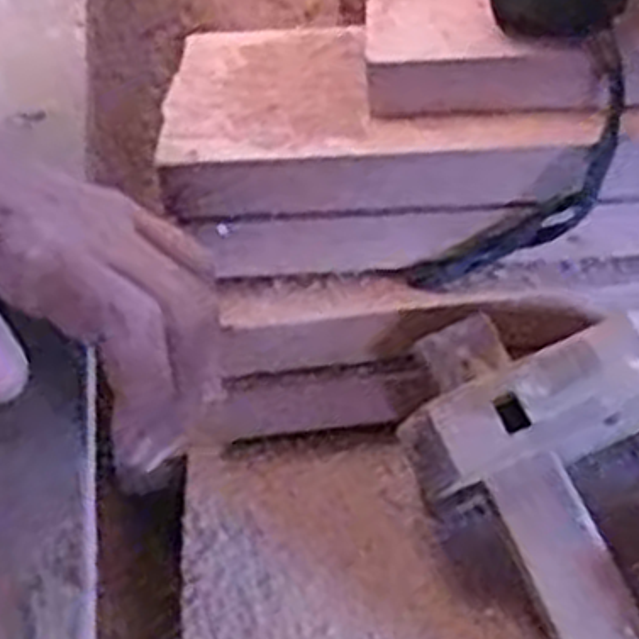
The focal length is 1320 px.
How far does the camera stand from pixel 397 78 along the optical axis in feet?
1.669

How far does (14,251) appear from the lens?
1.236ft

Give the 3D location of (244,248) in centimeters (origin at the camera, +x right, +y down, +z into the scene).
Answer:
(-2.9, -2.8, 51.3)

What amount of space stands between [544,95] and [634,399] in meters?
0.117

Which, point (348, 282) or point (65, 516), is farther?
point (348, 282)

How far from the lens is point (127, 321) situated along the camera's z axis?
371 mm

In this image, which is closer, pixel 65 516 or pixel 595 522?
pixel 65 516

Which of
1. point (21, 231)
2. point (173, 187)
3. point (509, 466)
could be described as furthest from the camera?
point (173, 187)

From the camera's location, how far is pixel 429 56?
0.497 m

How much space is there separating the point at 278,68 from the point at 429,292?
11.6cm

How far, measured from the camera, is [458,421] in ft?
1.463

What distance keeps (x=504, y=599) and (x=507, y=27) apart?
0.209m

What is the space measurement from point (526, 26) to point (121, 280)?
19.5cm

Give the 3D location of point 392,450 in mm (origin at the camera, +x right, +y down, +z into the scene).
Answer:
(28, 50, 506)

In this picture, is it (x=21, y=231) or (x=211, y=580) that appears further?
(x=211, y=580)

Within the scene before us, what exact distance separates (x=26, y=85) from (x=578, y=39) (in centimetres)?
21.9

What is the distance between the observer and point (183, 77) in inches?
21.19

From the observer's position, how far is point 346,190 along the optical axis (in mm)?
510

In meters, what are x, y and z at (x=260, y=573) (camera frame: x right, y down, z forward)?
(-0.021, 0.092, 0.482)

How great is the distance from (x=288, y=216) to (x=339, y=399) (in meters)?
0.074

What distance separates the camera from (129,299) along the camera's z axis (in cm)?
37.5

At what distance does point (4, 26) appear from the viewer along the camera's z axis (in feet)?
1.823

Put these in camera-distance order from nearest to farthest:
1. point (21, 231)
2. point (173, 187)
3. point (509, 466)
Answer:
point (21, 231)
point (509, 466)
point (173, 187)
